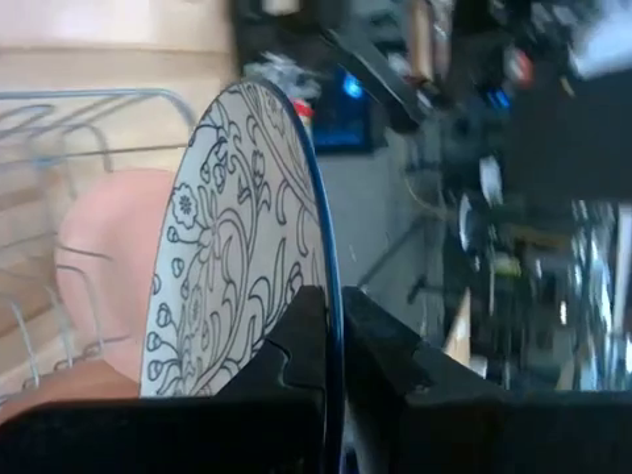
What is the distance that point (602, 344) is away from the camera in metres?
3.74

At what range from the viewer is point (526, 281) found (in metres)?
3.86

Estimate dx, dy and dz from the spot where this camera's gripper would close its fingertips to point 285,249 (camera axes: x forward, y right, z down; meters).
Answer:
(0.020, -0.017, -0.014)

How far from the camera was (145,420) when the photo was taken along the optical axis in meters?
0.04

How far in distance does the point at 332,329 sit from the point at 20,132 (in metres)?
0.37

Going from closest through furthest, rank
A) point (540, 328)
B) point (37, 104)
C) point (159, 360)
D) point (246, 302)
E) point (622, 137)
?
point (246, 302), point (159, 360), point (37, 104), point (622, 137), point (540, 328)

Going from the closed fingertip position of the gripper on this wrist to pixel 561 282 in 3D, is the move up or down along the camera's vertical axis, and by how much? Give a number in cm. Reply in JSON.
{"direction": "down", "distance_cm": 37.4}

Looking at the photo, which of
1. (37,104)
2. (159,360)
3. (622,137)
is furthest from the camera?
(622,137)

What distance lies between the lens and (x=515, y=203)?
3762 mm

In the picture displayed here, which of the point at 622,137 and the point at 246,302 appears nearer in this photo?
the point at 246,302

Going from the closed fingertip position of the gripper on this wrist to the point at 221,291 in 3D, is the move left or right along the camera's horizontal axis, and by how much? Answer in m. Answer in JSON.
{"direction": "left", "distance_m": 0.043}

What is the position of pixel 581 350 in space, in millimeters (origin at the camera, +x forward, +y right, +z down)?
(3809, 2321, 998)

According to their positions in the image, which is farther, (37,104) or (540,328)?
(540,328)

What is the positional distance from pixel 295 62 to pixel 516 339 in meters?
4.08

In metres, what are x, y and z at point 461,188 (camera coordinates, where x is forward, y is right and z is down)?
(3.917, 1.310, -0.435)

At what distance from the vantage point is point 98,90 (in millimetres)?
403

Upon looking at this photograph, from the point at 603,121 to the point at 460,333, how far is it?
2.01m

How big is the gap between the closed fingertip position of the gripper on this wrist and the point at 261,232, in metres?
0.05

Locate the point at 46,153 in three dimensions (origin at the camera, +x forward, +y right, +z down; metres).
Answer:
(0.362, -0.234, -0.073)

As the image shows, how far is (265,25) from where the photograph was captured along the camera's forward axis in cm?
54.8

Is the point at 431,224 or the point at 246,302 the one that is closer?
the point at 246,302

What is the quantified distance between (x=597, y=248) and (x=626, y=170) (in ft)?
2.14

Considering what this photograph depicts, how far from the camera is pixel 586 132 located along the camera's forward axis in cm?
346.1

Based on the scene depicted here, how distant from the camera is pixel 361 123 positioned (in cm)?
204.5

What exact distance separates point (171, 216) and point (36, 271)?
0.24m

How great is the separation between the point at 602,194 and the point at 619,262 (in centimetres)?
58.7

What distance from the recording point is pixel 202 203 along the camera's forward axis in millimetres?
177
